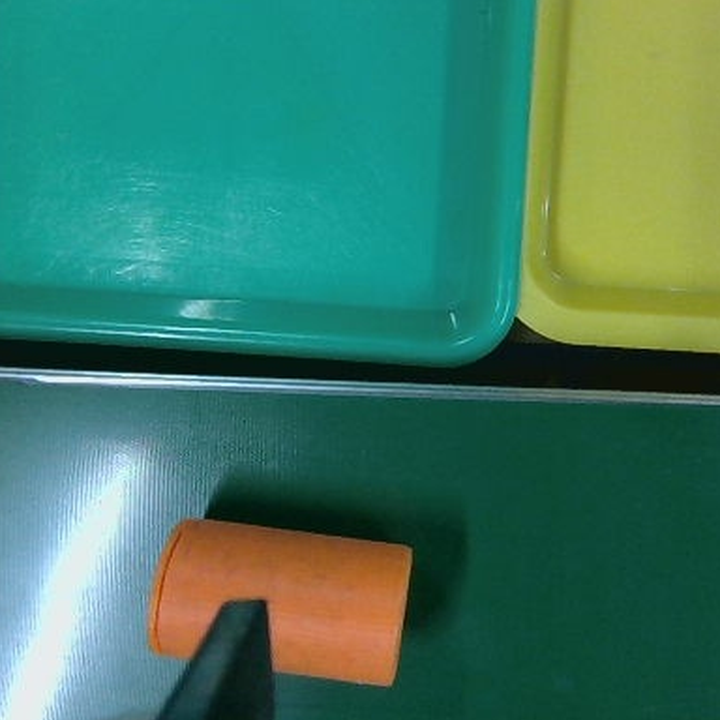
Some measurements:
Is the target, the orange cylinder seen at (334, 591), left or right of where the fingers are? Should be left.
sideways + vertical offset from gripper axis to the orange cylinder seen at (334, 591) Shift 2.1 in left and 2.0 in down.
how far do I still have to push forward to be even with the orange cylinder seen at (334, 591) 4.6 in forward.
